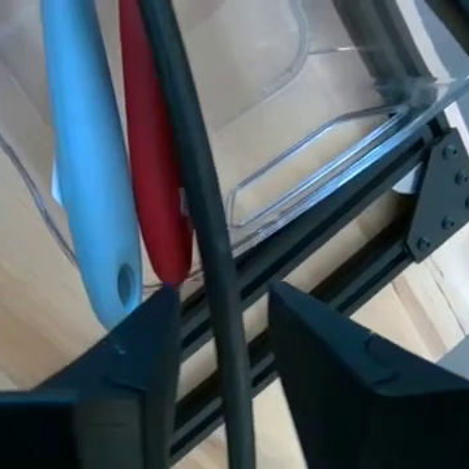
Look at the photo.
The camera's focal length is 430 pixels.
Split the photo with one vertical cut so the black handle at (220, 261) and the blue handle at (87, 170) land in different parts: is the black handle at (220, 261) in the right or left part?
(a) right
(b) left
(a) right
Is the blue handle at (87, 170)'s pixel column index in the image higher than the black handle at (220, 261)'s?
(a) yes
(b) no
(b) no
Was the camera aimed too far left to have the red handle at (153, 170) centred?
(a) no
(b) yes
(a) no
